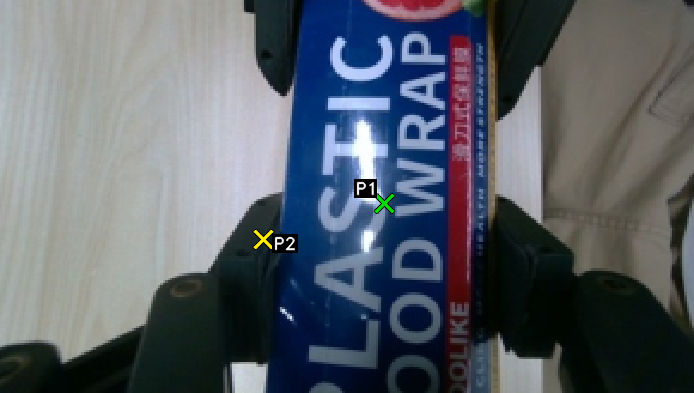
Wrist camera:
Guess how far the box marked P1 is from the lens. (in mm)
68 mm.
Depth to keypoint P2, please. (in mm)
72 mm.
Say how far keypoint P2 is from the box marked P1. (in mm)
24 mm.
